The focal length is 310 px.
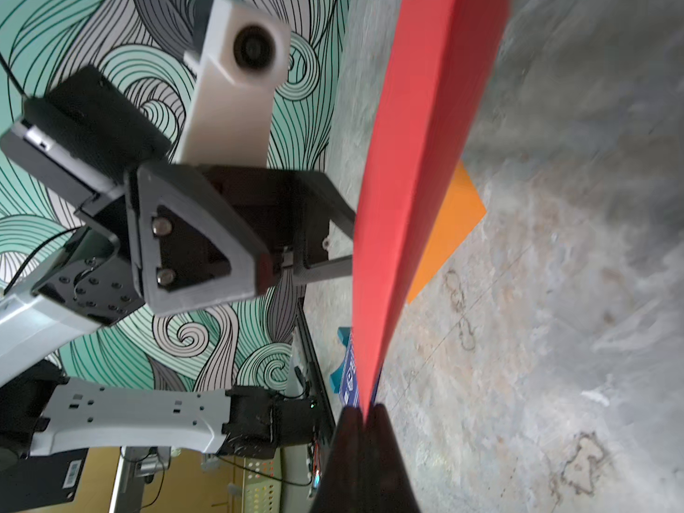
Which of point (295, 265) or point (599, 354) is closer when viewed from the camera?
point (599, 354)

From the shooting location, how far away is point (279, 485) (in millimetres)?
747

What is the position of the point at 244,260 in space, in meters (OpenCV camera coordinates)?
(-0.037, 0.001, 0.121)

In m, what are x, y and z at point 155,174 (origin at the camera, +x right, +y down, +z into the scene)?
(-0.080, -0.033, 0.139)

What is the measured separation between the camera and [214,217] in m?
0.127

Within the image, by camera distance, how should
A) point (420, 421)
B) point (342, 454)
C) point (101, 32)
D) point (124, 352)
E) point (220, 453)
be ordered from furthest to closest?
point (124, 352) → point (101, 32) → point (220, 453) → point (420, 421) → point (342, 454)

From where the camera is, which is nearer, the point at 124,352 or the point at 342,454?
the point at 342,454

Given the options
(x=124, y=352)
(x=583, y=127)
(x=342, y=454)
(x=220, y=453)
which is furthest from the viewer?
(x=124, y=352)

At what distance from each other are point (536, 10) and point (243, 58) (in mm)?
160

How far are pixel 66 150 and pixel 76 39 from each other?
0.509 m

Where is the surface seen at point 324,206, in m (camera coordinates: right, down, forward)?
(-0.010, -0.027, 0.181)

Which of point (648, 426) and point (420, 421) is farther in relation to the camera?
point (420, 421)

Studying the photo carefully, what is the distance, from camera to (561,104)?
0.147m

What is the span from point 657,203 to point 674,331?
0.143ft

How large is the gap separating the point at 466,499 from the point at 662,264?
6.74 inches

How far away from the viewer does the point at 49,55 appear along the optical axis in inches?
20.73

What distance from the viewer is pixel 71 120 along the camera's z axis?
190mm

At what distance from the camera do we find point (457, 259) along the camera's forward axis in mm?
214

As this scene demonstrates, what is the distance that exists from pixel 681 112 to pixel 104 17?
28.93 inches

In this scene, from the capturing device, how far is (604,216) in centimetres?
12.7

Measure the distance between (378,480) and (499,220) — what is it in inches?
6.11

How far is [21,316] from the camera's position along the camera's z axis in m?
0.256

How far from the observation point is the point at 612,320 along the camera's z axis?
12.3 cm
